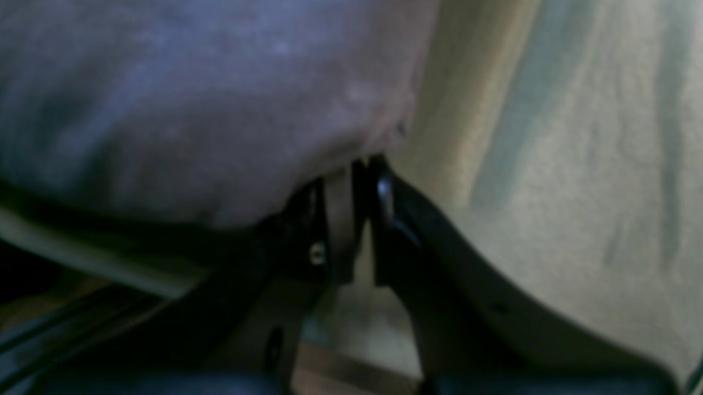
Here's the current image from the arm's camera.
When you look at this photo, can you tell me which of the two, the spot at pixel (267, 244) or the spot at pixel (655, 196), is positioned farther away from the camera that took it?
The spot at pixel (655, 196).

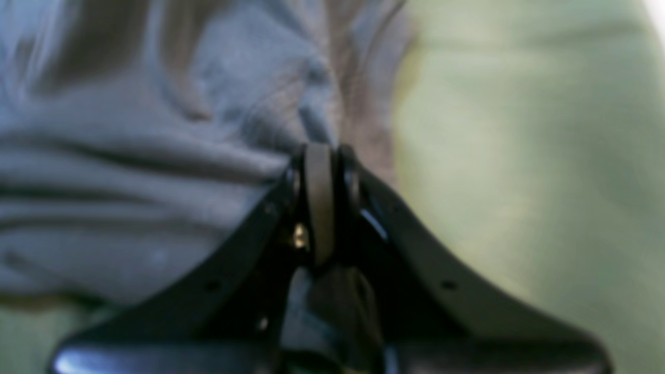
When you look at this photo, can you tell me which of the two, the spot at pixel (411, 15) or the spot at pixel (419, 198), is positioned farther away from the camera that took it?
The spot at pixel (411, 15).

